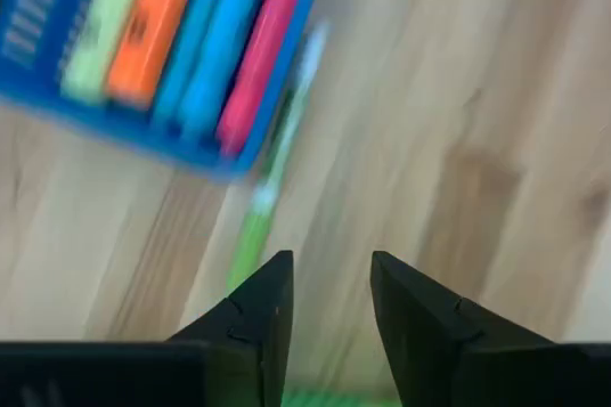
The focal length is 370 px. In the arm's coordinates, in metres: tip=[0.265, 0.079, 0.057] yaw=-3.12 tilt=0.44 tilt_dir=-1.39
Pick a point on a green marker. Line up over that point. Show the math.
Green marker: pixel (259, 217)
Going straight down, the gripper lands at: (333, 257)
Gap right in the image ≈ -0.035 m
Gap up in the image ≈ 0.019 m
Image right, in the arm's axes = (cos(yaw), sin(yaw)) = (cos(-3.12), sin(-3.12)) = (-1.000, -0.022)
Image up, in the arm's axes = (-sin(yaw), cos(yaw)) = (0.022, -1.000)
Move = gap right × image right + gap up × image up = -0.035 × (-1.000, -0.022) + 0.019 × (0.022, -1.000) = (0.035, -0.018) m
Target = tip + move = (0.265, 0.079) + (0.035, -0.018) = (0.300, 0.061) m
Distance to move = √(0.035² + (-0.018)²) = 0.039 m
Lined up to begin with (within 0.02 m)? 0.039 ≥ 0.02, so no
